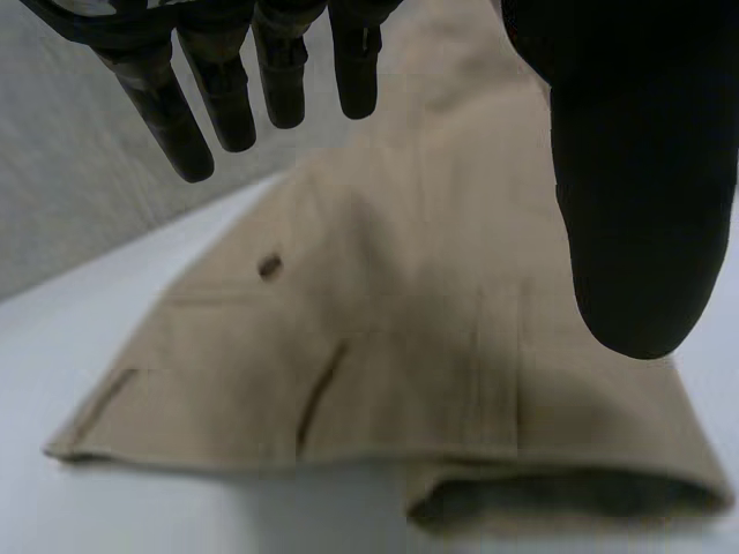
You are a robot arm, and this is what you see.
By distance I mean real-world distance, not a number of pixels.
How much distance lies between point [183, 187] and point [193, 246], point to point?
about 0.165 meters
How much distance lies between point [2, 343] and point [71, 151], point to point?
about 0.255 meters
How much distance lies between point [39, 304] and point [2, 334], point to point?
about 0.057 meters
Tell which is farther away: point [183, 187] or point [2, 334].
point [183, 187]
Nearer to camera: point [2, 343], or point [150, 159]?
point [2, 343]
